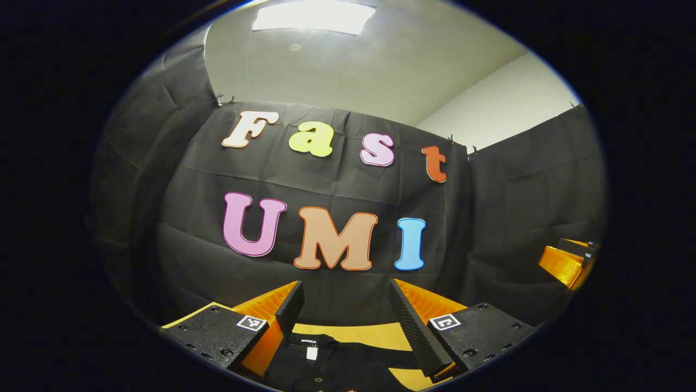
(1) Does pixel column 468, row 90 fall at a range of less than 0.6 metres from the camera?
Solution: No.
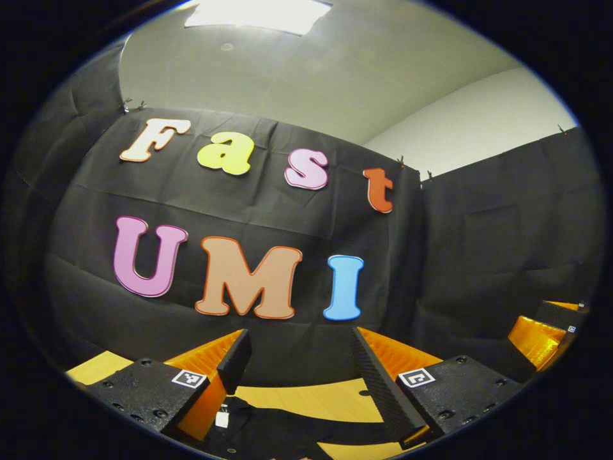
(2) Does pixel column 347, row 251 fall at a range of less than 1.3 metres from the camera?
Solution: Yes.
